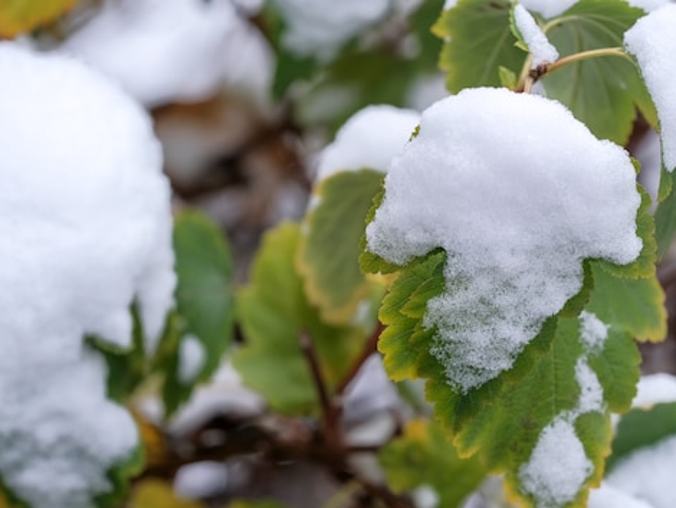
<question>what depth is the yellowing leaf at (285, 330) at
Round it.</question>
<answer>~33 centimeters</answer>
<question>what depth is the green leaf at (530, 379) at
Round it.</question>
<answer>~23 centimeters</answer>
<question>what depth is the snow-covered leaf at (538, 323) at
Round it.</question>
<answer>~21 centimeters</answer>
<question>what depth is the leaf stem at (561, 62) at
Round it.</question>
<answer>~22 centimeters</answer>
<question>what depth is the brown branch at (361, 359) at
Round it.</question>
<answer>~28 centimeters</answer>
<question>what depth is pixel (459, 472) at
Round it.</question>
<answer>~30 centimeters</answer>
